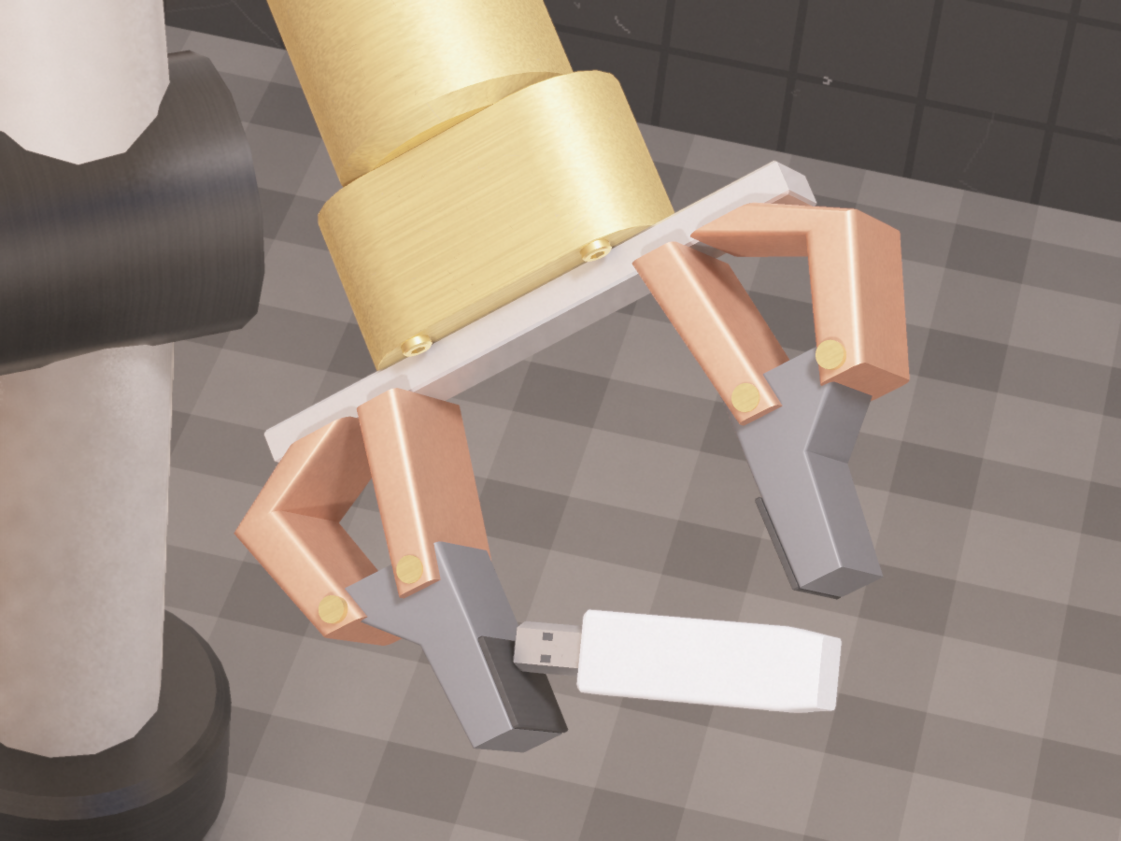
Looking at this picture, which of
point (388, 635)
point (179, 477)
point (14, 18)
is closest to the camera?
point (388, 635)

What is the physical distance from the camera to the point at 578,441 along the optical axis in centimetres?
115.0

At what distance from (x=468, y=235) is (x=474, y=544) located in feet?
0.172

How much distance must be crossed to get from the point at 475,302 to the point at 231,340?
0.551 metres

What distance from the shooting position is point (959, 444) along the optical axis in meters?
1.165

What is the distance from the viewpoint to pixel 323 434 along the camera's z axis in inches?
25.03

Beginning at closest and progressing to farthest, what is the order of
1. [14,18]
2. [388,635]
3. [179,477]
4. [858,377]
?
1. [858,377]
2. [388,635]
3. [14,18]
4. [179,477]

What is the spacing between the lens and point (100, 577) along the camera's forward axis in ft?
3.105

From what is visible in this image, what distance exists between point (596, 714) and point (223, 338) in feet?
0.612

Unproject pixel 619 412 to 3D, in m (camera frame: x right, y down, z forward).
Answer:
(0.018, -0.002, 1.162)

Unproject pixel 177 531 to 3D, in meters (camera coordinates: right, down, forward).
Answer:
(-0.107, 0.031, 1.103)

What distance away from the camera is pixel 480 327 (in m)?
0.633

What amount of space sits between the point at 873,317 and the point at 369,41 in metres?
0.093

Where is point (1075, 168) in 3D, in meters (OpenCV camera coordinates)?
(0.164, -0.080, 1.251)

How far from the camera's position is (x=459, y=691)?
0.624 meters

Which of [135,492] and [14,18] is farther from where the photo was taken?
[135,492]

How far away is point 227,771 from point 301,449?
0.397 m

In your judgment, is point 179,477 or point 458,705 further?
point 179,477

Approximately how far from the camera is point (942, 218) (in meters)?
1.252

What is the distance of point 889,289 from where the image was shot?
24.33 inches

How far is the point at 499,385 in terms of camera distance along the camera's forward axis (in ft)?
3.827

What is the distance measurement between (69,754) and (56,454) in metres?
0.099

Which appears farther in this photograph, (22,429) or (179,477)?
(179,477)
